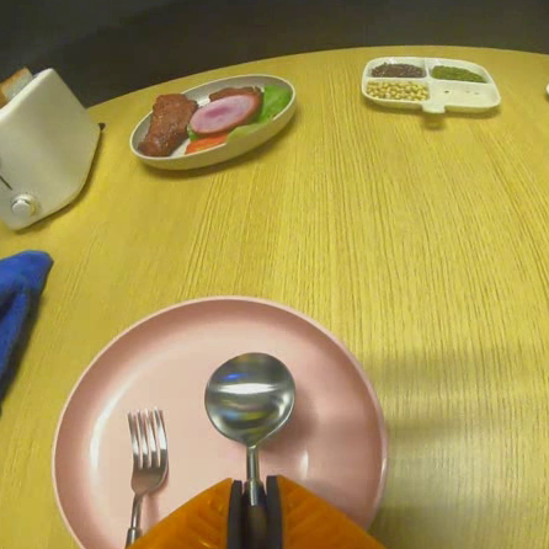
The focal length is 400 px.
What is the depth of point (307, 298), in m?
0.25
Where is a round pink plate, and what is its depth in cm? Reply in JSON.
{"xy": [321, 446], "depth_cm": 18.9}
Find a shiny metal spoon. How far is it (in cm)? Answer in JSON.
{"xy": [249, 399], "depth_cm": 15.9}
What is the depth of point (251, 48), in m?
0.50
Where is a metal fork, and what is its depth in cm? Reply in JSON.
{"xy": [144, 458], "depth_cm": 21.0}
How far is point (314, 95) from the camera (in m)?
0.40
